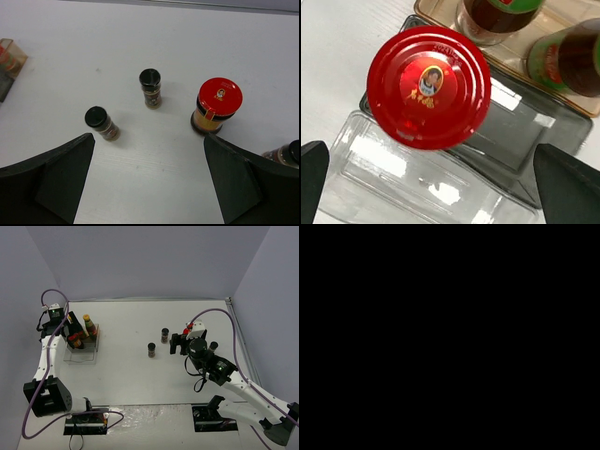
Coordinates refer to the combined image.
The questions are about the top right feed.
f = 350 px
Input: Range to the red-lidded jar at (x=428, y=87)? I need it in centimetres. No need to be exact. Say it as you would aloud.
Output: Eighteen centimetres
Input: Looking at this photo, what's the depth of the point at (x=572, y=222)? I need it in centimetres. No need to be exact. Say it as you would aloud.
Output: Eleven centimetres
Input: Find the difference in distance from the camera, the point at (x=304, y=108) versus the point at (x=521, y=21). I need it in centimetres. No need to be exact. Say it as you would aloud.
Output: Eleven centimetres
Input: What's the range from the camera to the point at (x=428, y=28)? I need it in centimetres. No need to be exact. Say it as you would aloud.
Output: Eighteen centimetres
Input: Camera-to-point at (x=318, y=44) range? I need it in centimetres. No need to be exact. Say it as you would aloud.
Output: Thirty-one centimetres
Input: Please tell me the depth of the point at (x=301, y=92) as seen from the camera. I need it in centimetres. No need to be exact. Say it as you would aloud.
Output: Thirty-one centimetres
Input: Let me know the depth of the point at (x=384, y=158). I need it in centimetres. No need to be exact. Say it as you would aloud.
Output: Thirty-two centimetres
